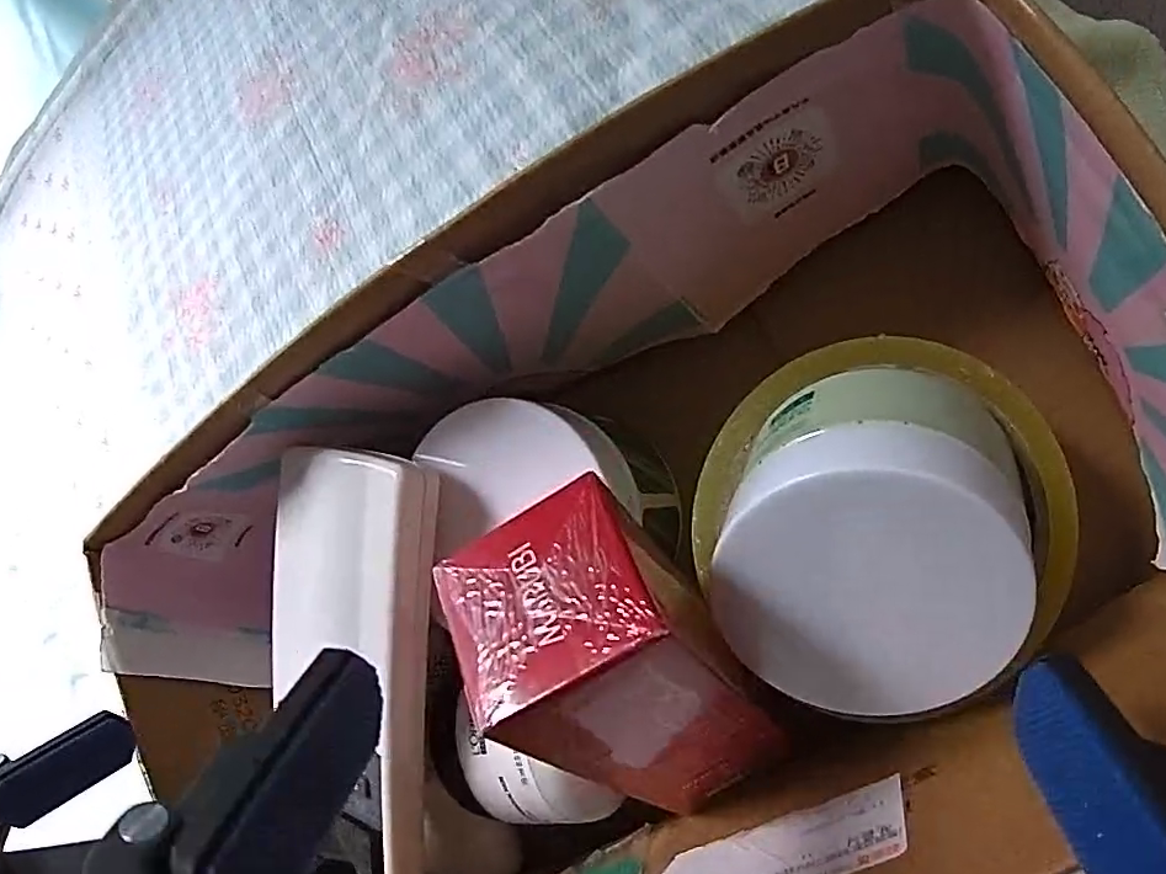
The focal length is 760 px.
Question: As seen in the frame, should the box located at [906, 159] be carried up or down to reach the red carton located at [591, 653]?
Answer: down

Question: As the image shows it, is the white-lidded jar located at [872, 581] left or right of the red carton located at [591, 653]?
Answer: right

Question: relative to the box located at [906, 159], is the red carton located at [591, 653] left or right in the picture?
Answer: left

Question: On screen, must the box located at [906, 159] move down or up to reach the white-lidded jar?
Answer: down

Question: Would a finger opening of 1 inch be too small for the white-lidded jar?
Answer: yep

